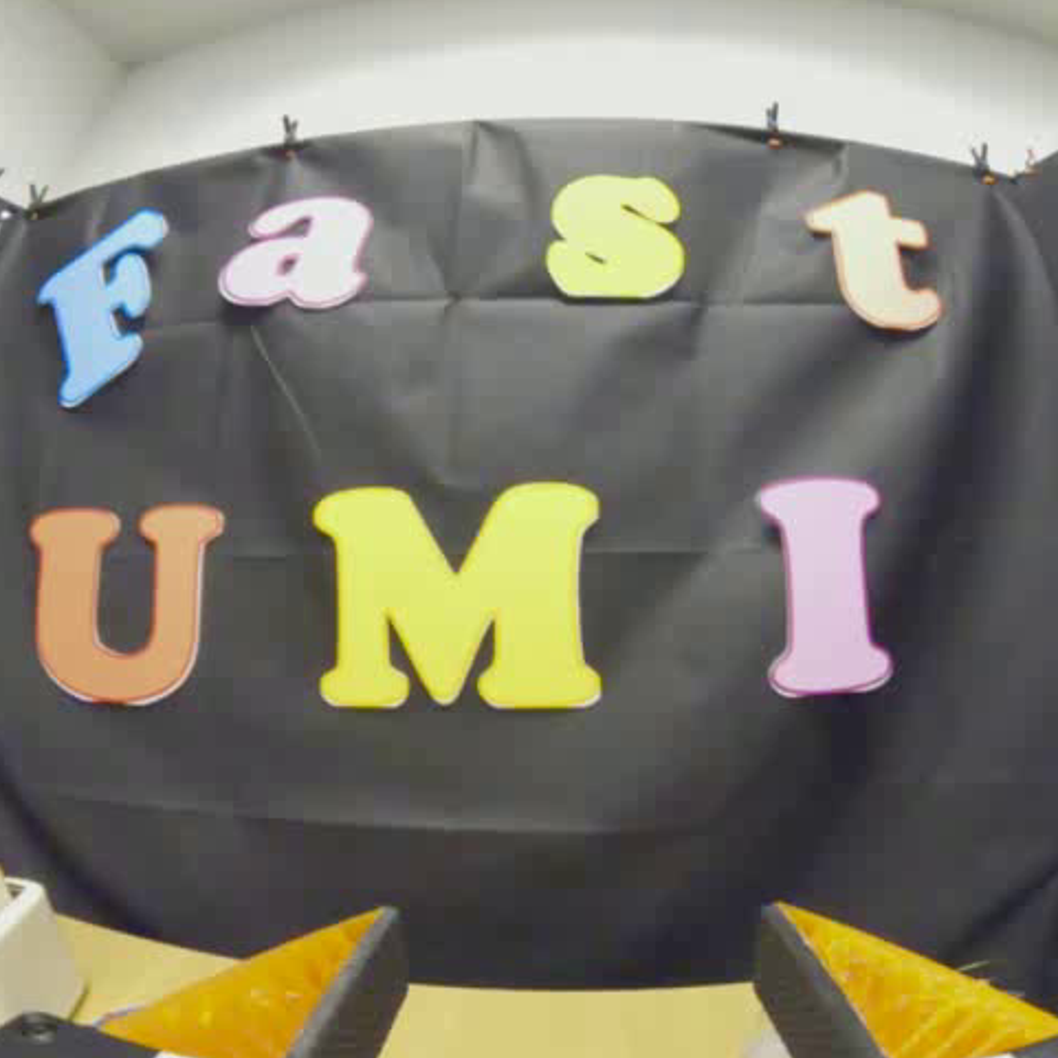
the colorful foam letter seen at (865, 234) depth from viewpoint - 88.3 cm
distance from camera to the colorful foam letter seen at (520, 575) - 84.1 cm
